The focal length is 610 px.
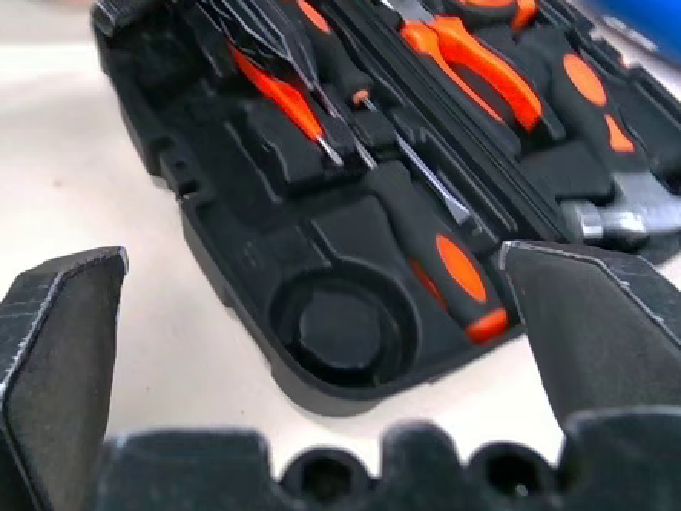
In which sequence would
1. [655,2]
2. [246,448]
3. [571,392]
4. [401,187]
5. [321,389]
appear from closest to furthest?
[246,448]
[571,392]
[321,389]
[401,187]
[655,2]

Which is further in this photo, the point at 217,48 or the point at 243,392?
the point at 217,48

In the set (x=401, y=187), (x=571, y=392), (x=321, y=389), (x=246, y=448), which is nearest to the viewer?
(x=246, y=448)

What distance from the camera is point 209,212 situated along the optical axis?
24.9 cm

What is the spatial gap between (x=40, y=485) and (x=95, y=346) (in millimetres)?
24

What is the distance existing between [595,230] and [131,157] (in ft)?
0.72

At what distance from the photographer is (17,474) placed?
0.188 feet

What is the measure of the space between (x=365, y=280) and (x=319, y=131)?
0.08 metres

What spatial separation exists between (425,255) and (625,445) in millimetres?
212

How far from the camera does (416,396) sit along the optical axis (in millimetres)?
241

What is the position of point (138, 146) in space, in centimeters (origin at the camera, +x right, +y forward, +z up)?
(-9.1, 26.4, 4.9)

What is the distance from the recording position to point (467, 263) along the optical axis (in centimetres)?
26.6

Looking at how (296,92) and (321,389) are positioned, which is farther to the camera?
(296,92)

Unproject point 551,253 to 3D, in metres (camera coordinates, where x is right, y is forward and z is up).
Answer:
(0.030, 0.091, 0.000)

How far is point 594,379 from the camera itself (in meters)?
0.08

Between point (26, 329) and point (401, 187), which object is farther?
point (401, 187)

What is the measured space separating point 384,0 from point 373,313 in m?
0.21

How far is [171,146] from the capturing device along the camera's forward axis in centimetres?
26.5

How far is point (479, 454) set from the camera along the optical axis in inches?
2.05

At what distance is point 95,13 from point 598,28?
34.4cm

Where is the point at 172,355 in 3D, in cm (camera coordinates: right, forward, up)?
(-6.4, 22.5, -3.8)

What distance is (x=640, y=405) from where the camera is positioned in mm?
71

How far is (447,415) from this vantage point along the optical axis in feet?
0.79
